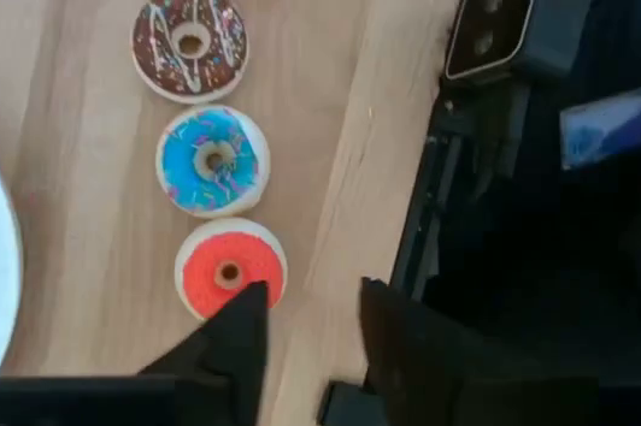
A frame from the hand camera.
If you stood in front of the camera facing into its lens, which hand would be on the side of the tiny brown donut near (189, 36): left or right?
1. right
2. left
1
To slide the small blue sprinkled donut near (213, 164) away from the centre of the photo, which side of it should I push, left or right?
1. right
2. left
1
